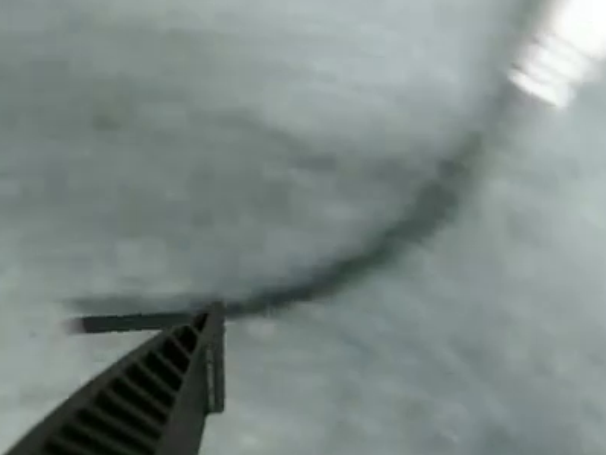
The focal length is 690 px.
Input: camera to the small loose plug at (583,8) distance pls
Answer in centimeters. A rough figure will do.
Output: Looks like 16 cm.
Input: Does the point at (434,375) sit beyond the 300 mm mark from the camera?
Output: no
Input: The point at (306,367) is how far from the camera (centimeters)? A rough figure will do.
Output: Looks like 16 cm.
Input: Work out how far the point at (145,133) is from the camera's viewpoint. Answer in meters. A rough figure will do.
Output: I'd say 0.17 m.
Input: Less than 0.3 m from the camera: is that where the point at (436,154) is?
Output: yes
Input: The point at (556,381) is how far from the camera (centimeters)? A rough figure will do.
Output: 17 cm or so.
